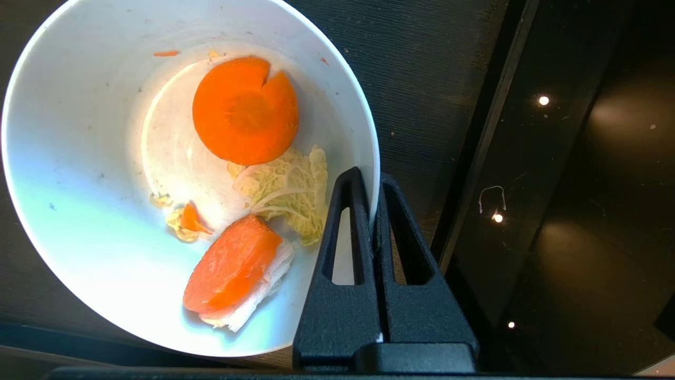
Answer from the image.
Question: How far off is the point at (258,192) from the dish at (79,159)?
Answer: About 7.1 cm

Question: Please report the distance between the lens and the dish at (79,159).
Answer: About 13.0 cm

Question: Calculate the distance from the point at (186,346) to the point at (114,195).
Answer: About 7.1 cm

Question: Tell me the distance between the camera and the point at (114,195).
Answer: About 14.4 cm

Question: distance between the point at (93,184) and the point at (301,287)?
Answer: About 9.5 cm

